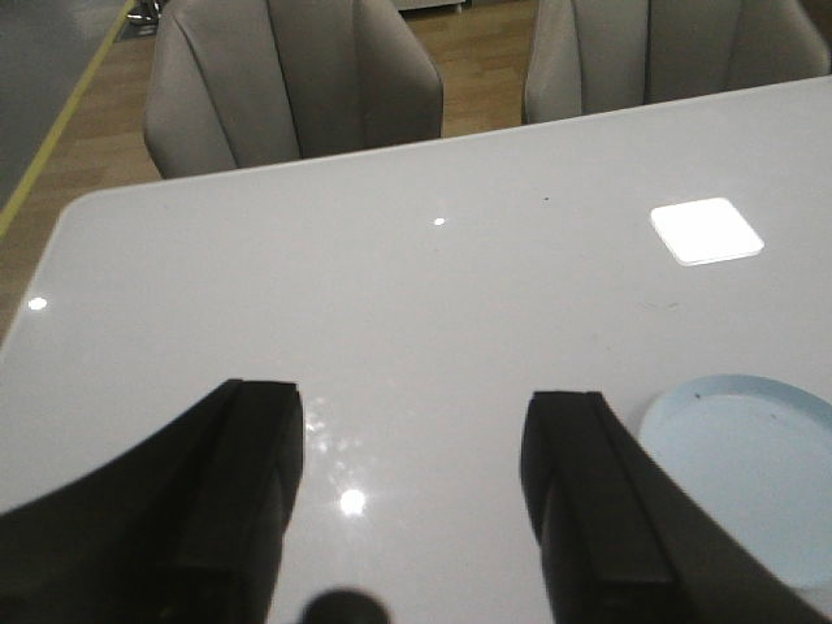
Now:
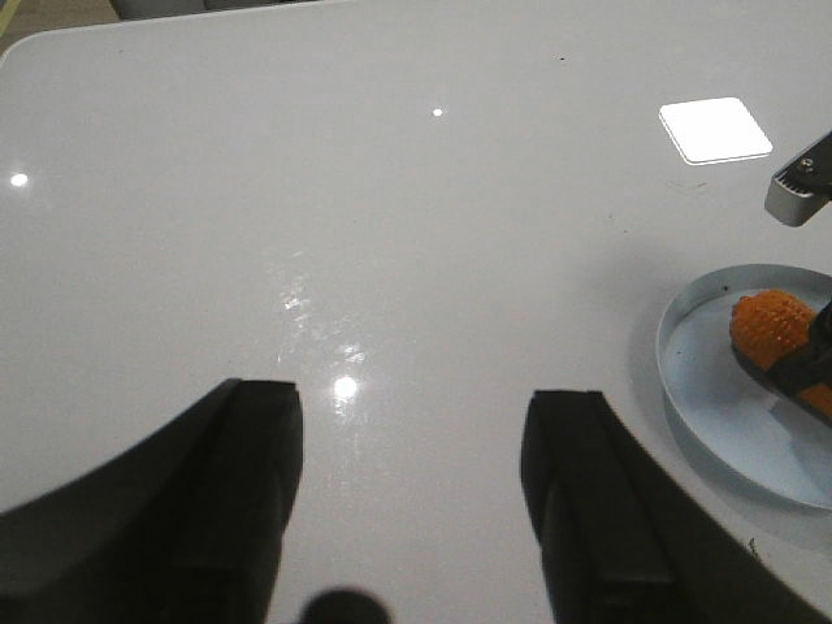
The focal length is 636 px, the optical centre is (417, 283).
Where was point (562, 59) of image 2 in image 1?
[543, 197]
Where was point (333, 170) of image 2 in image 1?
[350, 302]
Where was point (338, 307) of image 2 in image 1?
[360, 425]
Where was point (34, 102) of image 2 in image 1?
[88, 252]
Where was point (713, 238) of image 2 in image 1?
[683, 351]
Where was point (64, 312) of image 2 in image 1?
[120, 440]
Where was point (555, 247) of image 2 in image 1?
[547, 364]
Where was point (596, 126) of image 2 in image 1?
[575, 255]
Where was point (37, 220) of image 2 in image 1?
[94, 357]
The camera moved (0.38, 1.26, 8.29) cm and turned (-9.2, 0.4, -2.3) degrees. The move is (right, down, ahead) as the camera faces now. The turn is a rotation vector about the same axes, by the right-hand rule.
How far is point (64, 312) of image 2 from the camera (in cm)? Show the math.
Same point in image 1: (120, 440)
Lens distortion: small
With the camera's turn undone = (120, 440) rotated by (9.2, -0.4, 2.3) degrees = (118, 324)
Parallax in x = 118 - 64 = 54 px
Pixels from centre = 118 - 417 = -299 px
Depth = (focal length · move right - pixels from centre · move ahead) / parallax = (636 · 0.38 - (-299) · 8.29) / 54 = (241.68 - (-2478.71)) / 54 = 2720.39 / 54 = 50.4 cm
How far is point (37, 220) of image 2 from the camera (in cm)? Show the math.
Same point in image 1: (94, 357)
Lens distortion: small
With the camera's turn undone = (94, 357) rotated by (9.2, -0.4, 2.3) degrees = (89, 242)
Parallax in x = 89 - 37 = 52 px
Pixels from centre = 89 - 417 = -328 px
Depth = (focal length · move right - pixels from centre · move ahead) / parallax = (636 · 0.38 - (-328) · 8.29) / 52 = (241.68 - (-2719.12)) / 52 = 2960.8 / 52 = 56.9 cm
